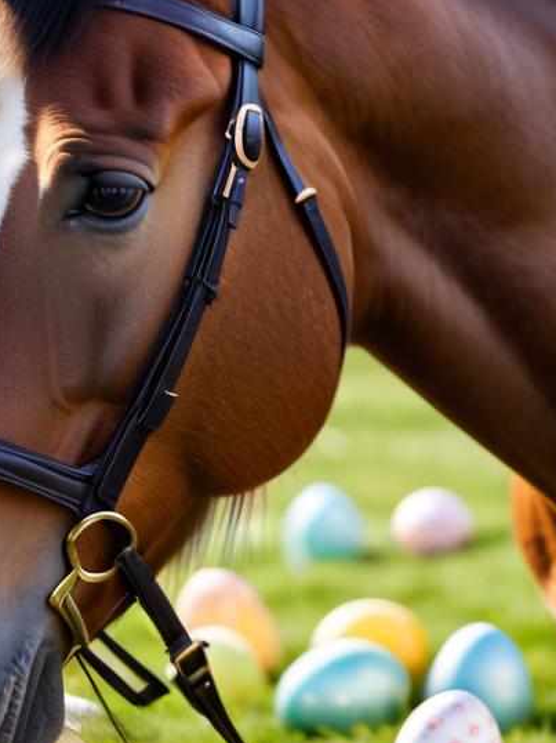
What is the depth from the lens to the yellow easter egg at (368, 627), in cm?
440.6
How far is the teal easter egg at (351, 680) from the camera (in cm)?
397.3
